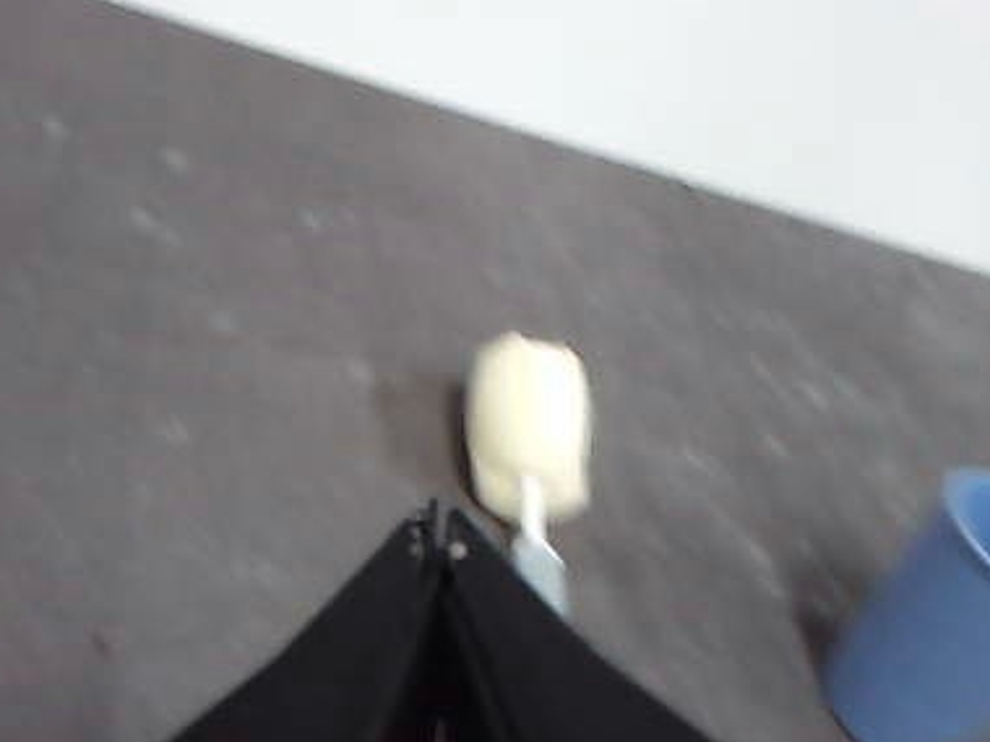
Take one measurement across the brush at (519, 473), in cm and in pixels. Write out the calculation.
Physical size ~ 4.9 cm
Endpoints: (472, 473), (587, 473)
Apparent size = 587 - 472 = 115 px
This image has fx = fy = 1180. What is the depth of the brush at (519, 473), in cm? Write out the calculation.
Depth = focal length * physical size / apparent size = 1180 * 4.9 / 115 = 50.3 cm
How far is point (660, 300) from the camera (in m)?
0.751
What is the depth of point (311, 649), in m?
0.097
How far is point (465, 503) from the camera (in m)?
0.507
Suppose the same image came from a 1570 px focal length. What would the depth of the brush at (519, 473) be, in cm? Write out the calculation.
Depth = focal length * physical size / apparent size = 1570 * 4.9 / 115 = 66.9 cm
